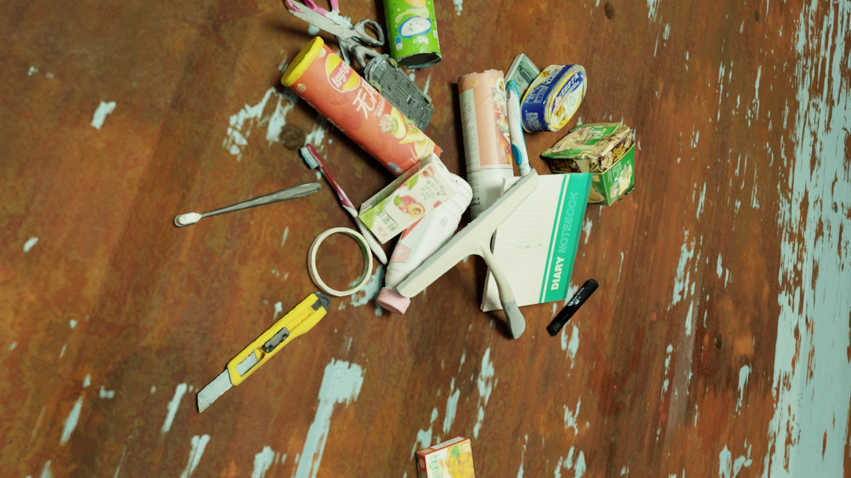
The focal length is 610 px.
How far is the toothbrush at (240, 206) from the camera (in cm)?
70.6
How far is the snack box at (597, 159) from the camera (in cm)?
100.4
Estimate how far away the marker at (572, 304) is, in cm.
100.9
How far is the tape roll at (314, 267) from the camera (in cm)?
76.6
